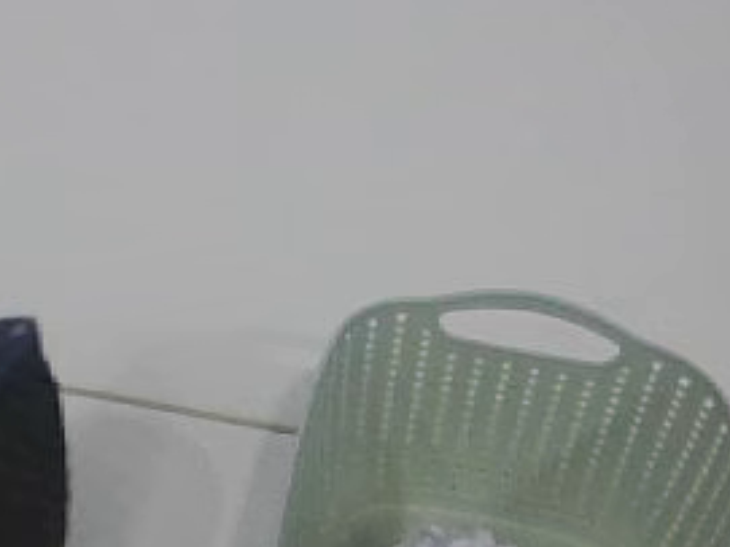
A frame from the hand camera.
Estimate how far from the lens the surface at (44, 464) is. Answer in mm.
The depth is 117 mm.

the surface at (556, 346) or the basket at pixel (628, 421) nearer to camera
The nearer one is the basket at pixel (628, 421).

What is the Euclidean distance between the surface at (448, 233) and the basket at pixel (628, 421) (mm)?
Roughly 195 mm in a straight line.

Of the surface at (448, 233) and the surface at (208, 6), which one is farther from the camera?
My answer is the surface at (208, 6).

Between the surface at (445, 497) and the surface at (464, 270), which is nearer the lens?
The surface at (445, 497), it seems.

How far off is the surface at (464, 270) from the surface at (125, 400) (mm)?
My estimate is 183 mm.

